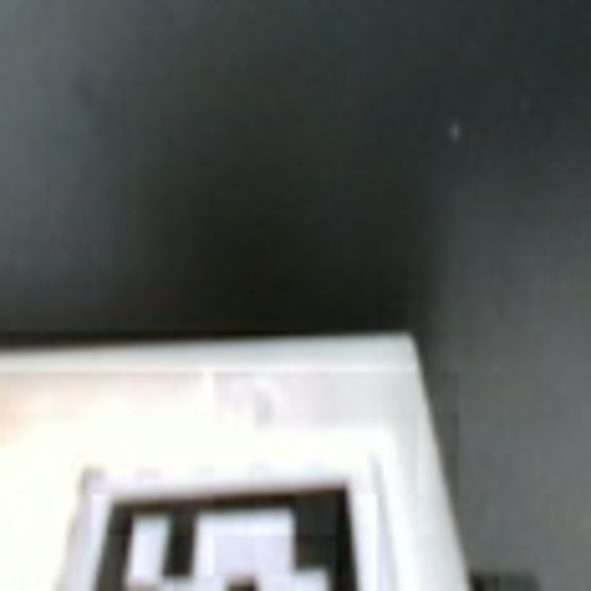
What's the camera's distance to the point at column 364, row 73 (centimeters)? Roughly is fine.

9

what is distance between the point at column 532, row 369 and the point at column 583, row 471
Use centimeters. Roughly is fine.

1

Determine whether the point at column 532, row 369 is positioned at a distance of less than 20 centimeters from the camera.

yes

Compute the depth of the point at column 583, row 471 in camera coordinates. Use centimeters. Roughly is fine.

10

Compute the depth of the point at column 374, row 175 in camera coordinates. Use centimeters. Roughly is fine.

9

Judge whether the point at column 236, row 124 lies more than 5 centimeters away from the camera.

yes

